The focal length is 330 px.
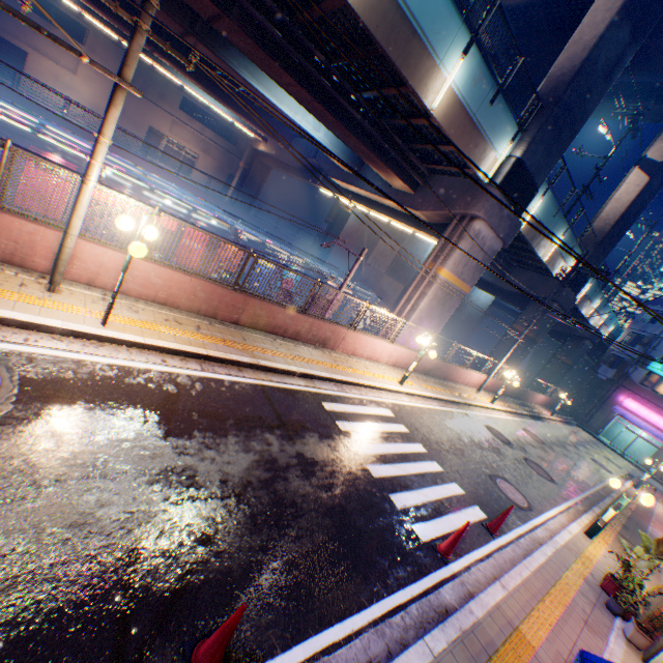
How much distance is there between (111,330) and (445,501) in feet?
27.6

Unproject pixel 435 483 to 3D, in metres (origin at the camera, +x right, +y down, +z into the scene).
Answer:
(2.71, 3.95, 8.62)

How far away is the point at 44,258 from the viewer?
22.5ft

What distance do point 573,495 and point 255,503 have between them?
48.8ft

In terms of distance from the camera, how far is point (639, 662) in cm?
633

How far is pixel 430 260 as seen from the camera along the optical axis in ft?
55.6

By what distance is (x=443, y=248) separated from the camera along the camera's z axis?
16750 mm

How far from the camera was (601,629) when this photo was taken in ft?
21.6

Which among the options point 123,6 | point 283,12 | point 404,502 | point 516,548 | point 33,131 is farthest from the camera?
point 123,6

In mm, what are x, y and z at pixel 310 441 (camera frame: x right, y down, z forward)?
(-466, 2421, 7273)

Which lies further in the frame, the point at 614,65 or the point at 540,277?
the point at 540,277

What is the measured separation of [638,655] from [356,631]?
6643 millimetres

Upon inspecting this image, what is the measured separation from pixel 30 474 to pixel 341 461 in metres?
5.17

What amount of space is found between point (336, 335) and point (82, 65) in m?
45.1

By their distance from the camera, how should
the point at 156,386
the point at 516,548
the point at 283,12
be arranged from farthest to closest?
1. the point at 283,12
2. the point at 516,548
3. the point at 156,386

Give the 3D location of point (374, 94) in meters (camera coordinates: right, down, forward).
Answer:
(1.70, -9.38, 13.14)

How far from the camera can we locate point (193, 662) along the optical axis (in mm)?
3117

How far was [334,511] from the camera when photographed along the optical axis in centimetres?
584

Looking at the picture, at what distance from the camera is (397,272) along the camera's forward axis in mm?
31062

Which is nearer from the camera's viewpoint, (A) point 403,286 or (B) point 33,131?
(B) point 33,131

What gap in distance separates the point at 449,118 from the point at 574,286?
64.0ft

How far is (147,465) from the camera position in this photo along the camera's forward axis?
15.4 ft

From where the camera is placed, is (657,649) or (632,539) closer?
(657,649)
